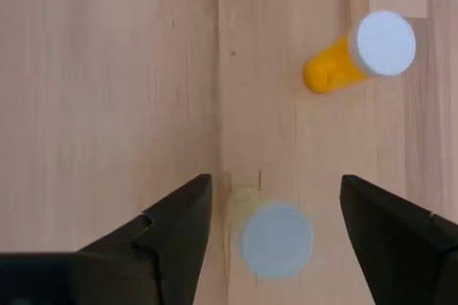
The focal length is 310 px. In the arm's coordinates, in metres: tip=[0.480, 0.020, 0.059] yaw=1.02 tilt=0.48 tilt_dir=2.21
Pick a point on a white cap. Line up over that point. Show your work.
White cap: pixel (276, 240)
Where the gripper would land: (248, 176)
Gap right in the image: about -0.001 m
Gap up in the image: about -0.019 m
Image right, in the arm's axes = (cos(yaw), sin(yaw)) = (cos(1.02), sin(1.02)) = (0.523, 0.852)
Image up, in the arm's axes = (-sin(yaw), cos(yaw)) = (-0.852, 0.523)
Move = gap right * image right + gap up * image up = -0.001 * (0.523, 0.852) + (-0.019) * (-0.852, 0.523) = (0.016, -0.011) m
Target = tip + move = (0.480, 0.020) + (0.016, -0.011) = (0.496, 0.009) m
Length of the move = sqrt(0.016^2 + (-0.011)^2) = 0.019 m
Already lined up (within 0.02 m)? 0.019 < 0.02, so yes
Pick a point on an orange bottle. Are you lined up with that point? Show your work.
Orange bottle: pixel (359, 53)
Where the gripper would land: (248, 176)
Gap right in the image: about 0.031 m
Gap up in the image: about 0.049 m
Image right, in the arm's axes = (cos(yaw), sin(yaw)) = (cos(1.02), sin(1.02)) = (0.523, 0.852)
Image up, in the arm's axes = (-sin(yaw), cos(yaw)) = (-0.852, 0.523)
Move = gap right * image right + gap up * image up = 0.031 * (0.523, 0.852) + 0.049 * (-0.852, 0.523) = (-0.026, 0.052) m
Target = tip + move = (0.480, 0.020) + (-0.026, 0.052) = (0.454, 0.072) m
Length of the move = sqrt((-0.026)^2 + 0.052^2) = 0.058 m
Lined up (within 0.02 m)? 0.058 >= 0.02, so no
